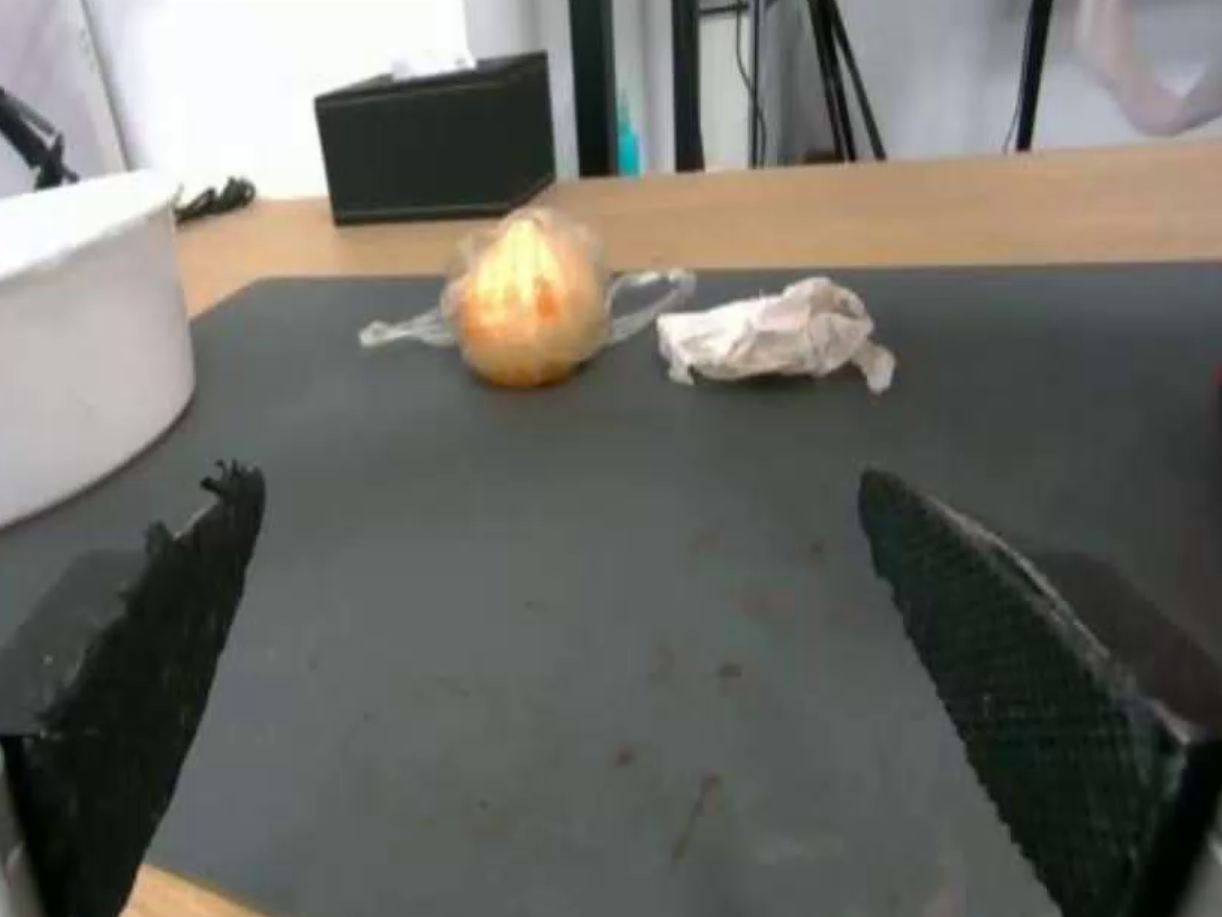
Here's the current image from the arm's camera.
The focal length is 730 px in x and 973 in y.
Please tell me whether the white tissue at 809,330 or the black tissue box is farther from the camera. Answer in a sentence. Measured from the camera, the farther of the white tissue at 809,330 and the black tissue box is the black tissue box.
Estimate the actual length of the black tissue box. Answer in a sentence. The true length of the black tissue box, not its pixel size, is 22cm.
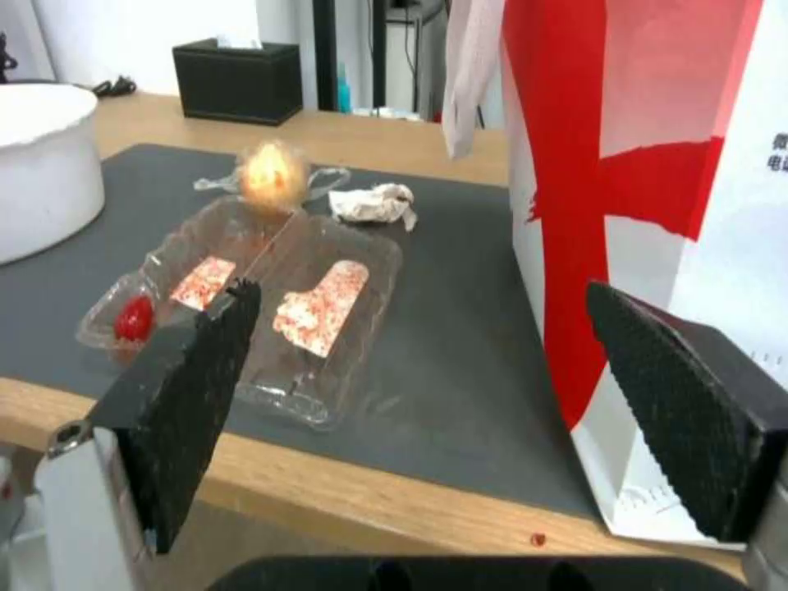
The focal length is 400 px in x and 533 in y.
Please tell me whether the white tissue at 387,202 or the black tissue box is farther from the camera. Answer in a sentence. Measured from the camera, the farther of the white tissue at 387,202 and the black tissue box is the black tissue box.
